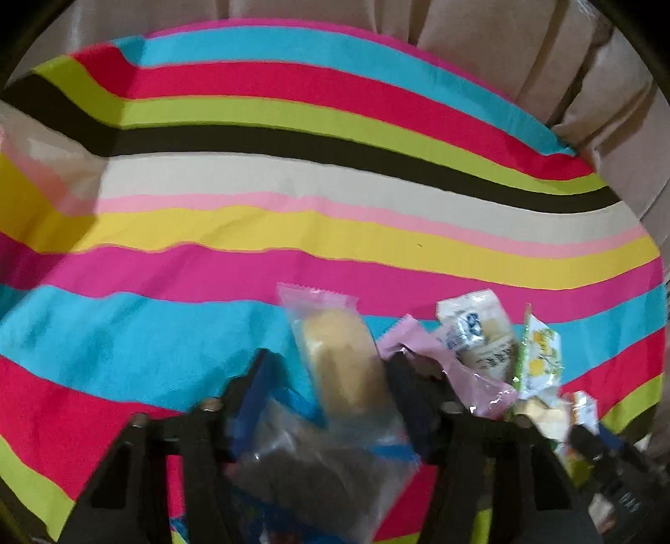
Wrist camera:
I wonder if the striped multicoloured cloth at (293, 180) is further away from the camera than the dark snack at (302, 465). Reply YES or NO. YES
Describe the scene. A brightly striped cloth fills most of the view, with several small packets and wrappers lying on it. Black gripper fingers reach in from the bottom, and wrinkled beige material is visible behind the cloth.
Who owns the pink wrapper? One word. Unknown
Give me the depth of the white packet at (478, 331). Answer in cm. A rough figure will do. 12
I want to know how far the pink wrapper at (423, 347) is from the camera. Answer in cm. A rough figure will do. 12
Tell me how far it is between the yellow cake at (339, 360) and the striped multicoloured cloth at (293, 180). Answer in cm. A rough figure will do. 17
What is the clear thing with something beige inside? It looks like a clear plastic packet holding a beige, rounded item.
